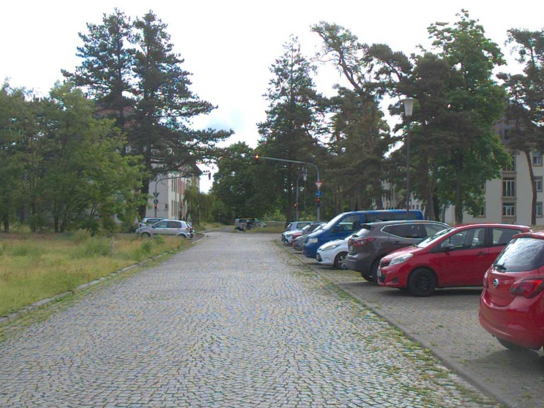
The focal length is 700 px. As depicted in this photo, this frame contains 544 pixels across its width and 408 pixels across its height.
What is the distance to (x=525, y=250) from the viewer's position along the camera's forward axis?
28.4 ft

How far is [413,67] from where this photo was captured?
5043 cm

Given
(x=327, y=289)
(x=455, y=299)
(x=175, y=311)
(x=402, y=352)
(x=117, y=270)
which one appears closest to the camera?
(x=402, y=352)

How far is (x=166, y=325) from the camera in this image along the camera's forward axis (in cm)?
1041

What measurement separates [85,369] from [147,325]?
321 cm

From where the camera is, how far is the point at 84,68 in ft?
221

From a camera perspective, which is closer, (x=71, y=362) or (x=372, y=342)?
(x=71, y=362)

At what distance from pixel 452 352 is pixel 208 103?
2671 inches

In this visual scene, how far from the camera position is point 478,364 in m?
7.75

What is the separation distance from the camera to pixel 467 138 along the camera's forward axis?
2058 inches

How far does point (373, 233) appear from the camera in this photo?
17.7m

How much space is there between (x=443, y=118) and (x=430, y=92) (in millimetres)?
2451

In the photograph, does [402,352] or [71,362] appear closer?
[71,362]

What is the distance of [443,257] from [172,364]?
880cm

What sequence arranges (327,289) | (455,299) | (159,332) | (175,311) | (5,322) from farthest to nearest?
(327,289), (455,299), (175,311), (5,322), (159,332)

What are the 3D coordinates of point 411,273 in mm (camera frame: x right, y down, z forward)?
(3021, 1442, 15148)

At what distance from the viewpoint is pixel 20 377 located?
716 centimetres

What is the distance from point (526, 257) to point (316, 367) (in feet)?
10.3

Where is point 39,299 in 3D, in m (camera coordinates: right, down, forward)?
(-4.40, 1.73, 13.46)

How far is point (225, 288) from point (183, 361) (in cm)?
831

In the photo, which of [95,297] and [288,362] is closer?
[288,362]

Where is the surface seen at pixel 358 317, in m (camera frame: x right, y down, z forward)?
(1.45, 1.81, 11.68)

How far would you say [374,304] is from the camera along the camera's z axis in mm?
13427
